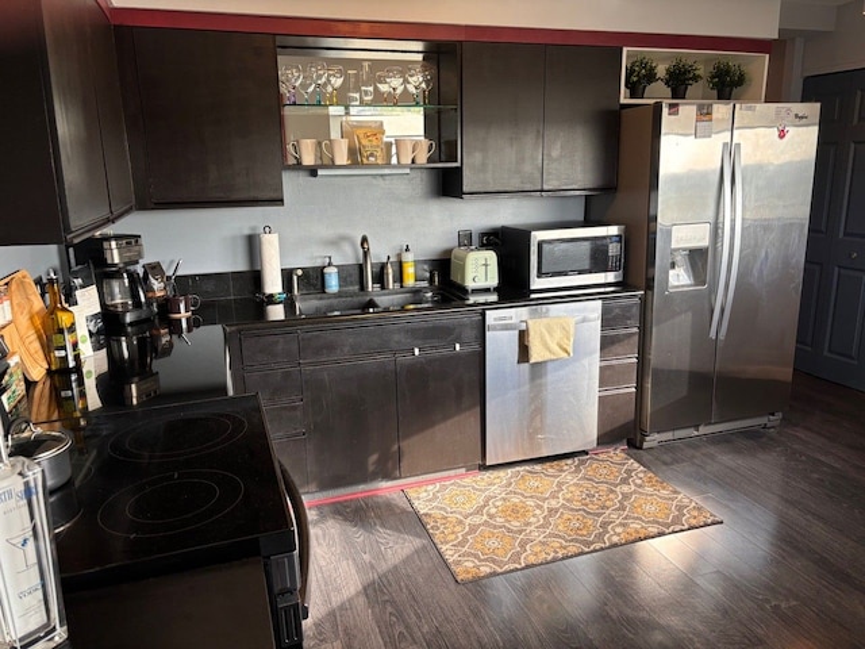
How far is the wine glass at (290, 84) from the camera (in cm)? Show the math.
Endpoints: (291, 64), (292, 105)
Real span ≈ 20.0 cm
Span in pixels = sqrt((292 - 291)^2 + (105 - 64)^2) = 41 px
Focal length ≈ 650 px
Depth = focal length * real span / span in pixels = 650 * 20.0 / 41 = 317.1 cm
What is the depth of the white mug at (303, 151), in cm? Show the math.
Endpoints: (287, 151), (318, 151)
Real span ≈ 15.4 cm
Span in pixels = 318 - 287 = 31 px
Depth = focal length * real span / span in pixels = 650 * 15.4 / 31 = 322.9 cm
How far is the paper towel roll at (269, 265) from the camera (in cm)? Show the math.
Endpoints: (268, 225), (272, 296)
Real span ≈ 36.6 cm
Span in pixels = sqrt((272 - 268)^2 + (296 - 225)^2) = 71 px
Depth = focal length * real span / span in pixels = 650 * 36.6 / 71 = 335.1 cm
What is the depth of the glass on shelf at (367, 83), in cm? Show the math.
Endpoints: (367, 61), (367, 105)
Real span ≈ 22.7 cm
Span in pixels = 105 - 61 = 44 px
Depth = focal length * real span / span in pixels = 650 * 22.7 / 44 = 335.3 cm
